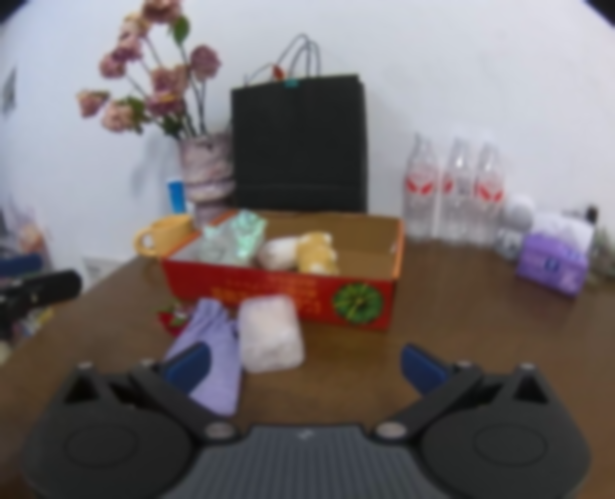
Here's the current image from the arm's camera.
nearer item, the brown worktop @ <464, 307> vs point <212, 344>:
point <212, 344>
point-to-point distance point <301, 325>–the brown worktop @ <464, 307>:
22.6 centimeters
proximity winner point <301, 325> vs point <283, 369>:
point <283, 369>
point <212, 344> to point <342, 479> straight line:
26.5 centimeters
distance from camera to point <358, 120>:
44.7 centimeters
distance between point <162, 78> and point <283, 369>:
51.7 centimeters
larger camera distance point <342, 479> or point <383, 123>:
point <383, 123>
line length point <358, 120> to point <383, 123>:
12.9 centimeters
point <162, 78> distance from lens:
41.6 centimeters
